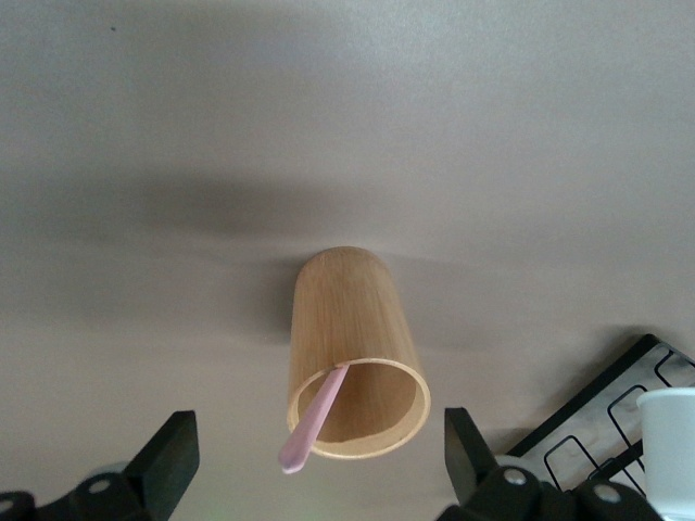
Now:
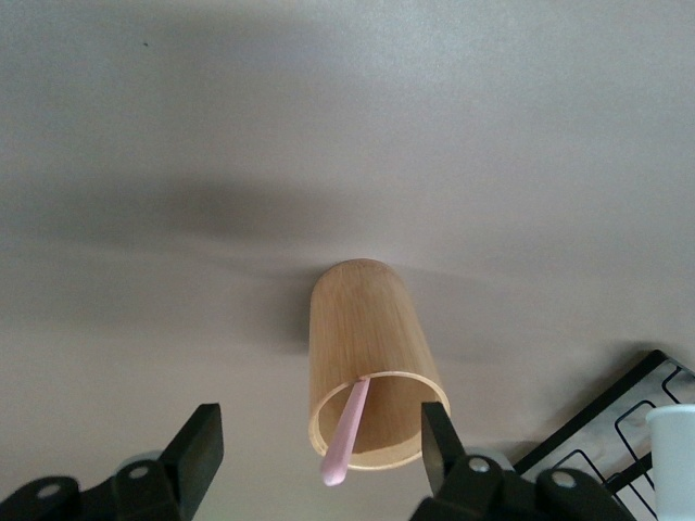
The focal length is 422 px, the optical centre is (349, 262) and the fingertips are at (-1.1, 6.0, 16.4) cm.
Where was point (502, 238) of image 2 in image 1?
[491, 225]
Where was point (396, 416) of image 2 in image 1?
[379, 404]
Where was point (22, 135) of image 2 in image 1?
[5, 127]
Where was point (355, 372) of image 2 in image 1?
[331, 360]
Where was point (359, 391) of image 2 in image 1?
[334, 379]
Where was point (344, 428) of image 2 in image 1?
[309, 417]
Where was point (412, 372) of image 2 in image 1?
[389, 359]
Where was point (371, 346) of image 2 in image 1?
[349, 334]
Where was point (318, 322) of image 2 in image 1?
[300, 311]
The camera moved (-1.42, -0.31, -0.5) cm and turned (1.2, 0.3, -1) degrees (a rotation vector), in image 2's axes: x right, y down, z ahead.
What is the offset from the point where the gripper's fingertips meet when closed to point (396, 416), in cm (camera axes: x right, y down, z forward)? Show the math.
In image 1: (379, 404)
Lens distortion: small
Corrected for the turn = (379, 404) rotated by (-1.2, -0.3, 1) degrees = (374, 414)
Disparity in x = 374 - 396 = -22 px
Pixels from centre = 374 - 349 = 25 px
Depth = (focal length · move right - pixels from centre · move ahead) / disparity = (422 · (-1.42) - 25 · (-0.5)) / (-22) = (-599.24 - (-12.5)) / (-22) = -586.74 / (-22) = 26.7 cm
Right of the camera = (x - centre x) · depth / focal length = (396 - 349) · 26.7 / 422 = 3.0 cm
Down from the camera = (y - centre y) · depth / focal length = (416 - 262) · 26.7 / 422 = 9.7 cm
Offset = (right, down, depth) - fingertips = (3.0, 9.7, 26.7) - (-1.1, 6.0, 16.4) = (4.1, 3.7, 10.3) cm
Between the fingers? no
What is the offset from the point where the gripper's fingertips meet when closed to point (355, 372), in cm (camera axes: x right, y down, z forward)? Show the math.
In image 1: (331, 360)
Lens distortion: small
Corrected for the turn = (331, 360) rotated by (-1.2, -0.3, 1) degrees = (327, 369)
Disparity in x = 327 - 355 = -28 px
Pixels from centre = 327 - 349 = -22 px
Depth = (focal length · move right - pixels from centre · move ahead) / disparity = (422 · (-1.42) - (-22) · (-0.5)) / (-28) = (-599.24 - 11) / (-28) = -610.24 / (-28) = 21.8 cm
Right of the camera = (x - centre x) · depth / focal length = (355 - 349) · 21.8 / 422 = 0.3 cm
Down from the camera = (y - centre y) · depth / focal length = (372 - 262) · 21.8 / 422 = 5.7 cm
Offset = (right, down, depth) - fingertips = (0.3, 5.7, 21.8) - (-1.1, 6.0, 16.4) = (1.4, -0.3, 5.4) cm
Between the fingers? no
